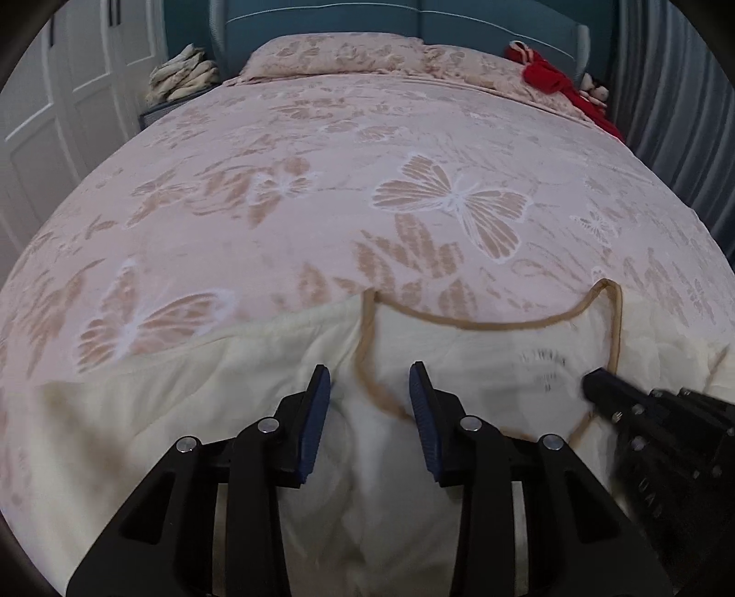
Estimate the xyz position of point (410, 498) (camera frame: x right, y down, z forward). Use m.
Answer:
(0.018, 0.083, 0.095)

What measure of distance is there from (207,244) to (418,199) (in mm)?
172

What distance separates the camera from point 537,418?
11.5 centimetres

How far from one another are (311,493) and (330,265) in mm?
129

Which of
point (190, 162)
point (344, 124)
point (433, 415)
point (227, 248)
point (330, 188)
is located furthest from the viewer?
point (344, 124)

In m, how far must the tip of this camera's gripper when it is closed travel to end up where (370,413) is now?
0.020

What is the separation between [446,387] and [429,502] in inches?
2.17

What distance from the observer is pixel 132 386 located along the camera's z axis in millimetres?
114

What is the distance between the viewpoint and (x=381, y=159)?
26.9cm

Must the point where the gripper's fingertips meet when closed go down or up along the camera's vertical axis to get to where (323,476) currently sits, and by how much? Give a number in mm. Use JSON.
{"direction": "down", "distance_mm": 40}

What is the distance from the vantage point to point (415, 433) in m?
0.114

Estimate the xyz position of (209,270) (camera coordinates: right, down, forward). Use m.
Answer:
(-0.106, -0.019, 0.169)

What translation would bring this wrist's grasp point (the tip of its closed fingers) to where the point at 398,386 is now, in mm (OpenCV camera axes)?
(15, 6, -3)

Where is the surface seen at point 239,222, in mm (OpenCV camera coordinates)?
(-100, -60, 200)

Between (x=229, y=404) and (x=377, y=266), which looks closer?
(x=229, y=404)

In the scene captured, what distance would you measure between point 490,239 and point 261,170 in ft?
0.743

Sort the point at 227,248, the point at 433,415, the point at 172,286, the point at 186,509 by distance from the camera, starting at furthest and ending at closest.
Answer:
the point at 227,248
the point at 172,286
the point at 433,415
the point at 186,509

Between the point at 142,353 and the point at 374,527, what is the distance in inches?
6.12

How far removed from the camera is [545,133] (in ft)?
1.498

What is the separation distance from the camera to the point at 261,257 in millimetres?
177

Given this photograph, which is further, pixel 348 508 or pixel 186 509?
pixel 348 508

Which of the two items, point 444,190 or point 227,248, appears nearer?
point 227,248

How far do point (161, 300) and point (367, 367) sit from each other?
14.2cm

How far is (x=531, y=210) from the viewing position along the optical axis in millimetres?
229

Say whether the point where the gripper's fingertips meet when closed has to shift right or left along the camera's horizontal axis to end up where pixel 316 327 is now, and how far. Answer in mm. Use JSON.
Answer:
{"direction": "left", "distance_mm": 26}

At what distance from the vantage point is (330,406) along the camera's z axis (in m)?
0.121

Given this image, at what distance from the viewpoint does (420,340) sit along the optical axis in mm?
143
